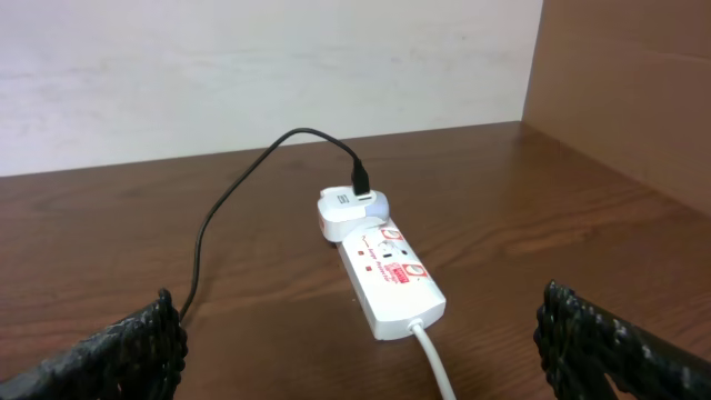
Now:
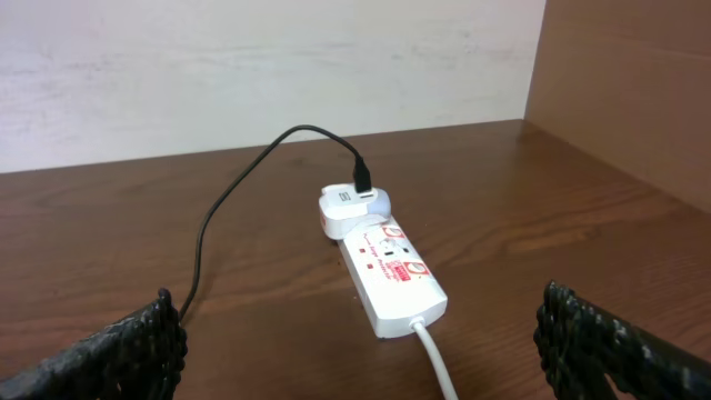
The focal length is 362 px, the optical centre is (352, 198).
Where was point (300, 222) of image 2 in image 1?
[299, 225]
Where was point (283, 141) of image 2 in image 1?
[282, 144]
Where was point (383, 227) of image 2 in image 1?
[382, 229]
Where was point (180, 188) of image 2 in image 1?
[179, 191]
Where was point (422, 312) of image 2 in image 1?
[421, 314]
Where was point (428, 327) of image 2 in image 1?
[426, 329]
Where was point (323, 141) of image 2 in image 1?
[322, 144]
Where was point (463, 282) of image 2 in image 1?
[462, 284]
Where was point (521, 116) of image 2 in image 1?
[519, 118]
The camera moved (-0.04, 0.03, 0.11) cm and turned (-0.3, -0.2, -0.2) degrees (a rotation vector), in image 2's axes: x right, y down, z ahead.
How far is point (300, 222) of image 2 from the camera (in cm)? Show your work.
Match in image 1: (299, 225)
Lens distortion: small
Without the rotation = (299, 225) rotated by (0.3, 0.2, 0.2) degrees = (300, 223)
Parallax in y = 223 − 222 = 1 px, too small to triangulate
Estimated depth ≈ 41.5 cm
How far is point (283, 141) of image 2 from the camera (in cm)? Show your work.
Match in image 1: (282, 144)
Lens distortion: small
Without the rotation = (282, 144) rotated by (0.3, 0.2, 0.2) degrees = (283, 142)
Parallax in y = 142 − 141 = 1 px, too small to triangulate
Estimated depth ≈ 60.9 cm
